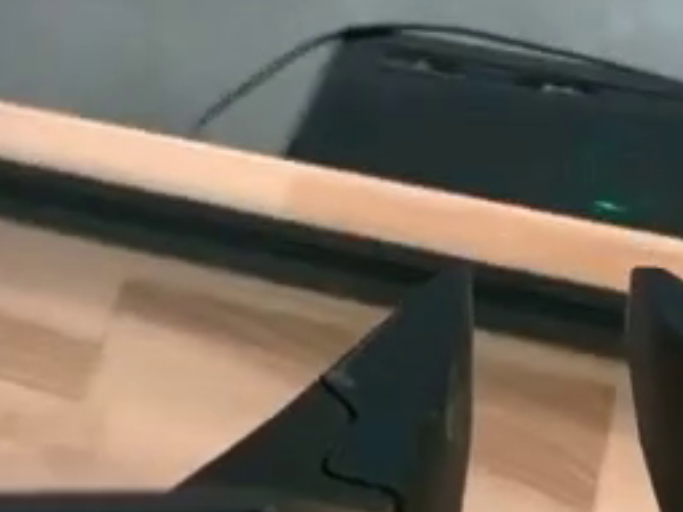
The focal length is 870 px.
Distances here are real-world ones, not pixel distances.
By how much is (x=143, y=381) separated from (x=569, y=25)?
987mm

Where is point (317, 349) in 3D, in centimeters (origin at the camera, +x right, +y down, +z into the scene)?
(-0.7, 3.2, 31.1)

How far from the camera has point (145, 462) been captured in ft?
1.043

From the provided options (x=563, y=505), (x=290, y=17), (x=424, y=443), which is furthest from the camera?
(x=290, y=17)

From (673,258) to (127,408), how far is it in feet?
0.639

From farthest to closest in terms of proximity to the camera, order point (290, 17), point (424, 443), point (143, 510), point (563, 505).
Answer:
1. point (290, 17)
2. point (563, 505)
3. point (424, 443)
4. point (143, 510)

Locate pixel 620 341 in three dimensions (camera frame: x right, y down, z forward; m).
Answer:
(0.093, 0.029, 0.285)

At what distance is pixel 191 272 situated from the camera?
12.83 inches

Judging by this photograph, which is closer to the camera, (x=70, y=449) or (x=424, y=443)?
(x=424, y=443)

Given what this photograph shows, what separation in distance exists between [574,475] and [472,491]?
0.113 feet

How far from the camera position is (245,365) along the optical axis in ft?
1.037

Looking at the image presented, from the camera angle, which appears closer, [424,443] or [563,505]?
[424,443]

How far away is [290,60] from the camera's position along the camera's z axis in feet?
4.213

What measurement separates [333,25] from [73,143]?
3.222ft

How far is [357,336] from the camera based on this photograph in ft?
1.013

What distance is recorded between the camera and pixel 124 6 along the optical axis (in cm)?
138.6

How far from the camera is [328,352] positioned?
1.018 feet

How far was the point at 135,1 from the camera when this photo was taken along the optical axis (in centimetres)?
138.4

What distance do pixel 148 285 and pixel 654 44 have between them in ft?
3.200

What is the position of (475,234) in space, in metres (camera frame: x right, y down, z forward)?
(0.046, -0.007, 0.293)

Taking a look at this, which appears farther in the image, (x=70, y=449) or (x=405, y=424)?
(x=70, y=449)

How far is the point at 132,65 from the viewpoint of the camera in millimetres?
1358

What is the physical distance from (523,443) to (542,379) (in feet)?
0.073
